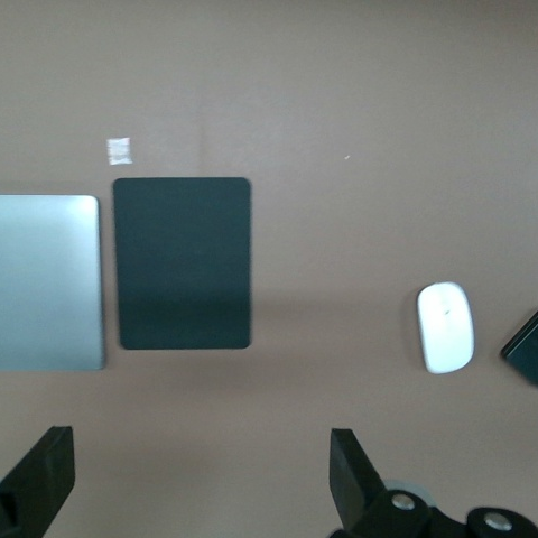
Left of the end effector or right of it, where's the mouse seen at (446, 325)?
Right.
How far should I advance the hand so its fingertips are level with the mouse seen at (446, 325)?
35.4 centimeters.
